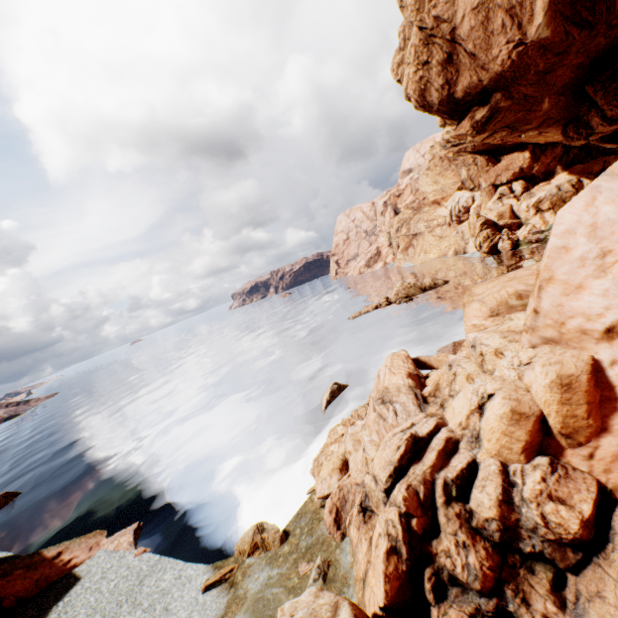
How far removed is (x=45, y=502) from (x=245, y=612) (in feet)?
97.0

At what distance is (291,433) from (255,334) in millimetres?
55069

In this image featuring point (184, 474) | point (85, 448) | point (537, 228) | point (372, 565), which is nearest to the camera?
point (372, 565)

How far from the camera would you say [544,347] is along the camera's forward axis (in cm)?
835

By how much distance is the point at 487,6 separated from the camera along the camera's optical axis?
2592 centimetres

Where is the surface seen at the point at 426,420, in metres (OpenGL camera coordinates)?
(3.98, -3.79, -10.72)

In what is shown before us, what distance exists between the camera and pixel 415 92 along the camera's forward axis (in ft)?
115

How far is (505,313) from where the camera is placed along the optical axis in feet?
37.1

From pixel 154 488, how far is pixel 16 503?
2038 cm

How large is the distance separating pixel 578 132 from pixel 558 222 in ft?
127

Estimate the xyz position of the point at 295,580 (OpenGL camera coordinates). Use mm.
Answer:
(-509, -10165, -11828)

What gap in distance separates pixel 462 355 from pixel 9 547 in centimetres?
3492

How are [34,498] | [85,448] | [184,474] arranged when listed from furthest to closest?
[85,448] → [34,498] → [184,474]

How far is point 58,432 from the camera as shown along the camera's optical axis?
57751 millimetres

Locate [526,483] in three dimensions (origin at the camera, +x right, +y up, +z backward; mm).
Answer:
(5503, -4429, -7954)

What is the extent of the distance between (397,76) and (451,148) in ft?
143

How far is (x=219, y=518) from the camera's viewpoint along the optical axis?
17931 millimetres

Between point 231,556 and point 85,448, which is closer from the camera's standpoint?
point 231,556

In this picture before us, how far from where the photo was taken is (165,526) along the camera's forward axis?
19.2 meters

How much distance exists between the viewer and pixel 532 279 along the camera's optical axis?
10672 millimetres

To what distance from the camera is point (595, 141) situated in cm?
3503

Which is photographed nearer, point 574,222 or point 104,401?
point 574,222
